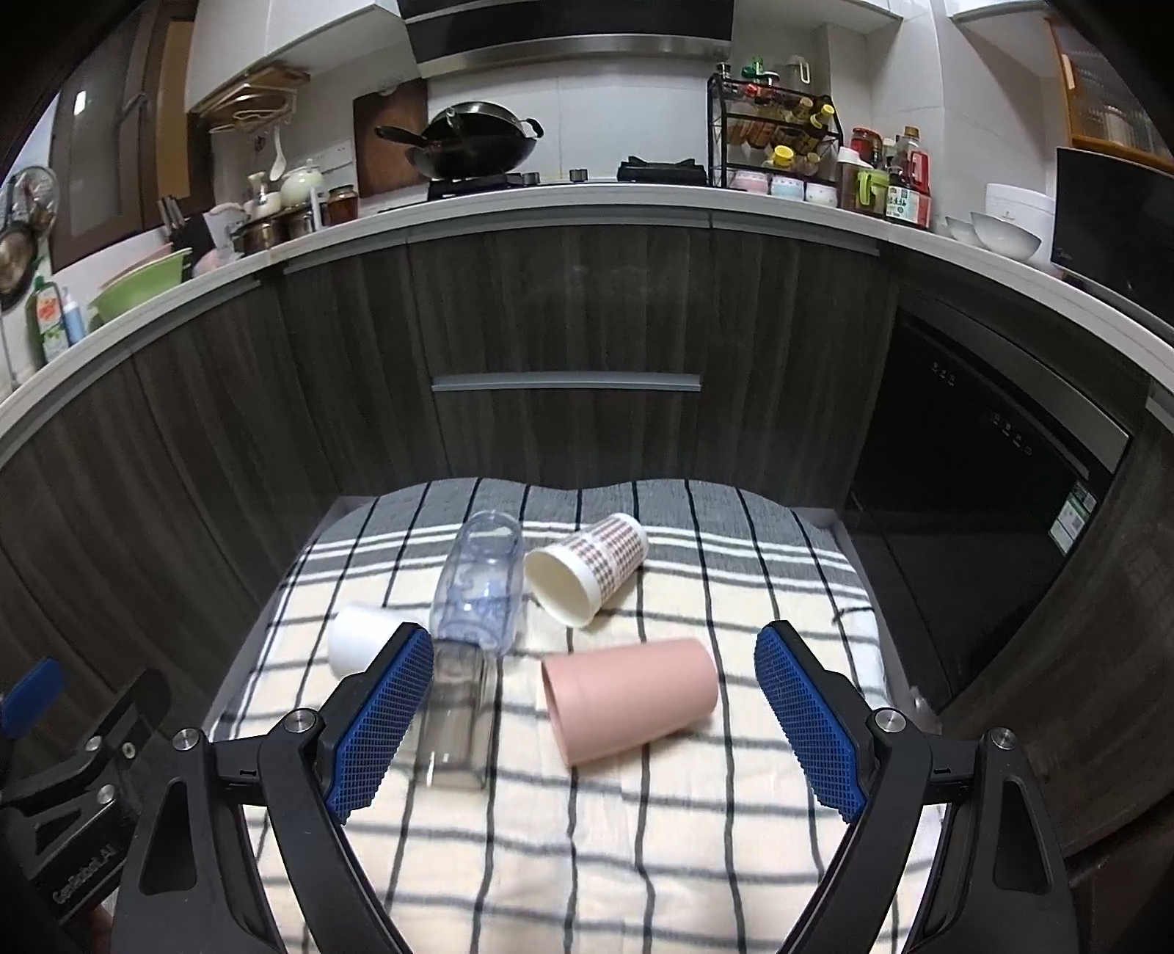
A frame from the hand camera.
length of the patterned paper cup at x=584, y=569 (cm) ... 11
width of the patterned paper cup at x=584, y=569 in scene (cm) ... 6
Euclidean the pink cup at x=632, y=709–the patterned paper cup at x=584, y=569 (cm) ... 12
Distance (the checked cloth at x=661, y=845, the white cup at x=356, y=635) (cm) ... 25
